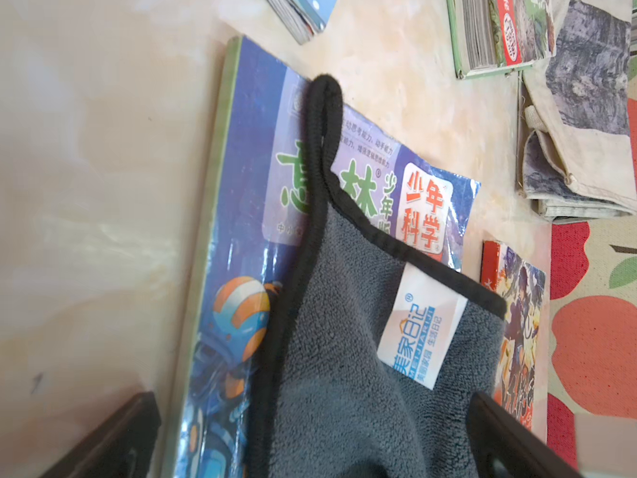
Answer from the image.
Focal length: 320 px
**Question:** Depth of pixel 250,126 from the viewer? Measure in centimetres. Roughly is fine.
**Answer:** 11 cm

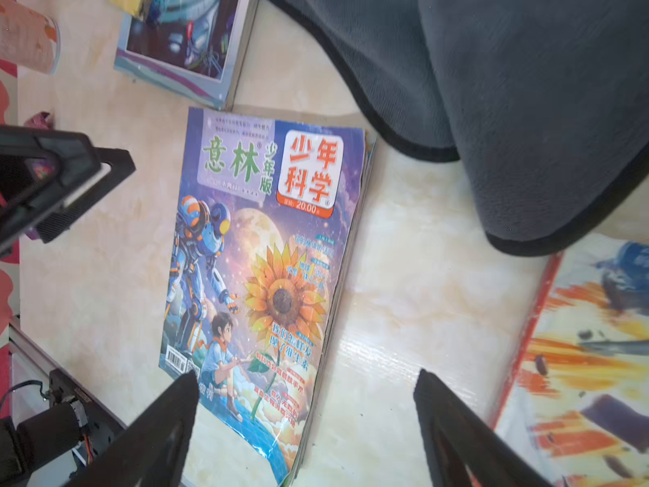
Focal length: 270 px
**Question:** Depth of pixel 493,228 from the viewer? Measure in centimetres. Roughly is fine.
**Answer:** 15 cm

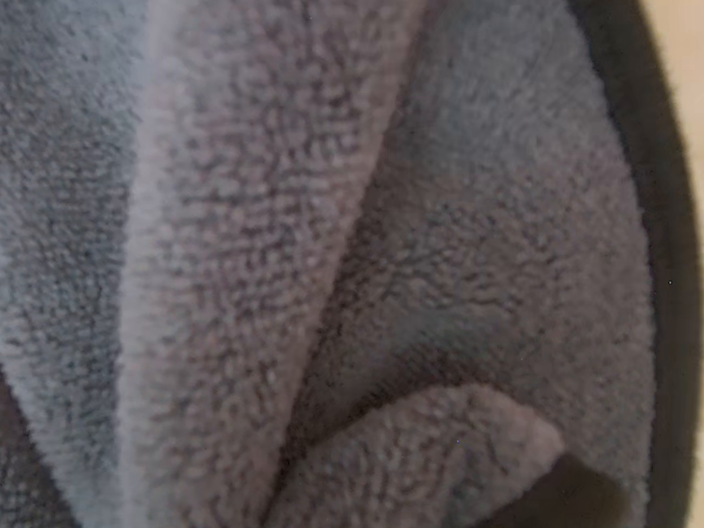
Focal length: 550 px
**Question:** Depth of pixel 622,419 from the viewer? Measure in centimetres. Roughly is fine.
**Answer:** 9 cm

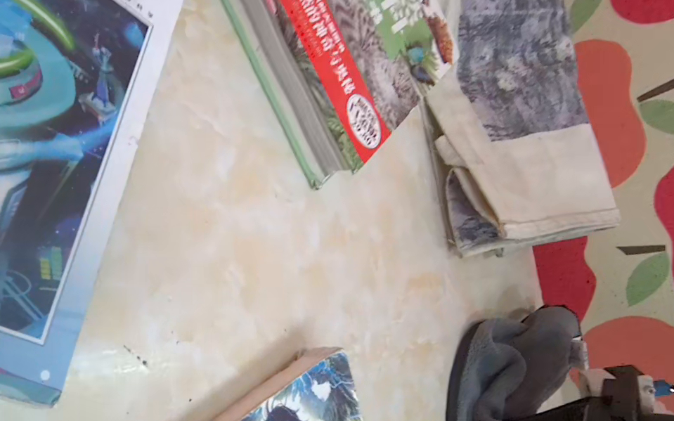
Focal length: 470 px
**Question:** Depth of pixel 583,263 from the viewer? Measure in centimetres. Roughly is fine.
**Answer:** 71 cm

